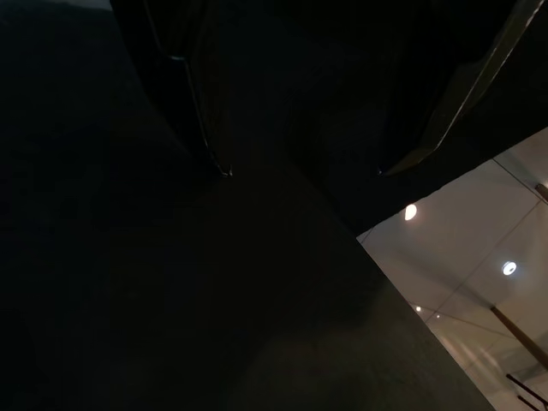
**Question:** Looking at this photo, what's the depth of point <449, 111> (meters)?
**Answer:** Around 0.077 m.

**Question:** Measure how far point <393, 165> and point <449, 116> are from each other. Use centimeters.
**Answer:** Around 2.7 cm.

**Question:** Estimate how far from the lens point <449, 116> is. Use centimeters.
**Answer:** Around 7.8 cm.

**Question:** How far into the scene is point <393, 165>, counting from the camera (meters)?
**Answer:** Around 0.104 m.

